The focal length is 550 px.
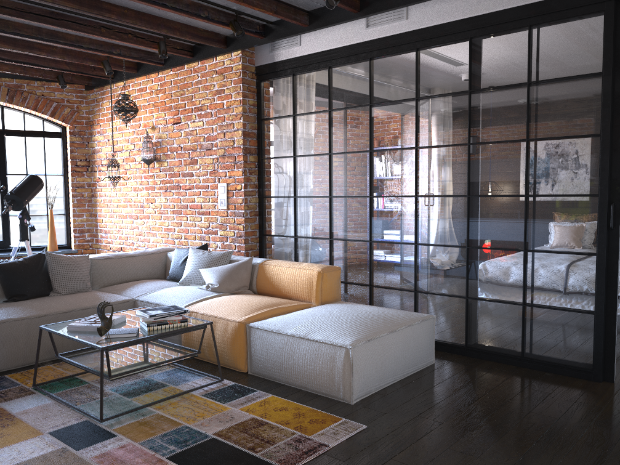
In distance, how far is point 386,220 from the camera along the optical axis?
14.6 ft

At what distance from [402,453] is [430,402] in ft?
2.23

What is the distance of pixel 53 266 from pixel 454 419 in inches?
133

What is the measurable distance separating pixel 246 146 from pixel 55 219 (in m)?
40.5

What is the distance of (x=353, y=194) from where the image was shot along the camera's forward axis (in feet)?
15.3

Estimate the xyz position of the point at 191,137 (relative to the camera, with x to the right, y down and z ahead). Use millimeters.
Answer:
(-1248, -1002, 5742)

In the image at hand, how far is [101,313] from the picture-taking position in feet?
9.77

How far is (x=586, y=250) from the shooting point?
3494 mm

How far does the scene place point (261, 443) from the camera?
264 cm

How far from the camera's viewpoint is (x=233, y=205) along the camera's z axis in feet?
17.6

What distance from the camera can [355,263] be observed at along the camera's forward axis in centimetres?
469

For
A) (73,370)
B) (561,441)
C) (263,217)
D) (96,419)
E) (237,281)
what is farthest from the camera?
(263,217)

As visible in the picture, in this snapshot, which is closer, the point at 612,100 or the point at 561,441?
the point at 561,441

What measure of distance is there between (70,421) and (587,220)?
3.29m

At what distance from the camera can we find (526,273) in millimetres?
3749

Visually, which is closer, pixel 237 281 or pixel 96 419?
pixel 96 419

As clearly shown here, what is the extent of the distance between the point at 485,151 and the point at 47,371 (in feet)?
11.3

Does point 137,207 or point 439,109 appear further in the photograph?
point 137,207

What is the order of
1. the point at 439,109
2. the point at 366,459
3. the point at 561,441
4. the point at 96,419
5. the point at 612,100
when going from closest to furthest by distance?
the point at 366,459 → the point at 561,441 → the point at 96,419 → the point at 612,100 → the point at 439,109

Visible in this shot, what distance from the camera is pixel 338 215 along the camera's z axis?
478 centimetres

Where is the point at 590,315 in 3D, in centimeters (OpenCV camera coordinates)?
(180, 53, 350)

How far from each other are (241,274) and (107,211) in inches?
123

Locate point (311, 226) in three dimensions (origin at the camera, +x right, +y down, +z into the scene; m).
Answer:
(0.01, -0.05, 4.99)
